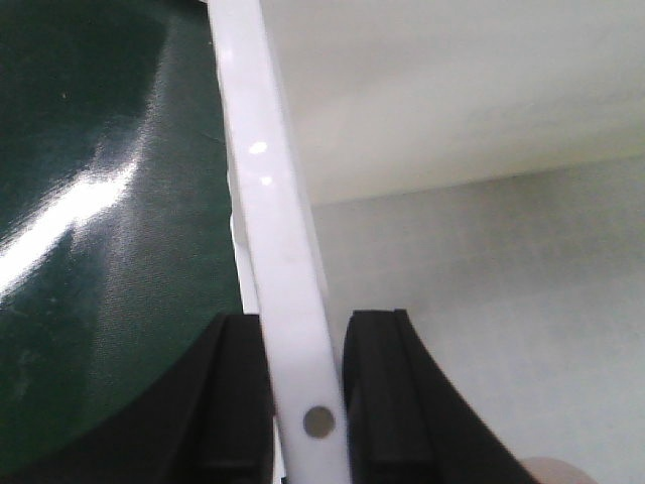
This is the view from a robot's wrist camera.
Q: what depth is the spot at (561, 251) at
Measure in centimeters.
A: The spot at (561, 251) sits about 37.0 centimeters away.
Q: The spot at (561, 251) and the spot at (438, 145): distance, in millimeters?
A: The distance is about 154 millimeters.
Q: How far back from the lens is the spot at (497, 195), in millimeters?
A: Depth: 368 millimeters.
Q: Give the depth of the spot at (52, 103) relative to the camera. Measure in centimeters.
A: 37.1 centimeters or so.
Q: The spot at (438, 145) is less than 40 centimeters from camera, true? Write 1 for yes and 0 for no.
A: 1
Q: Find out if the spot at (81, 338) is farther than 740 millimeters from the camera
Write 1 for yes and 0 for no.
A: 0
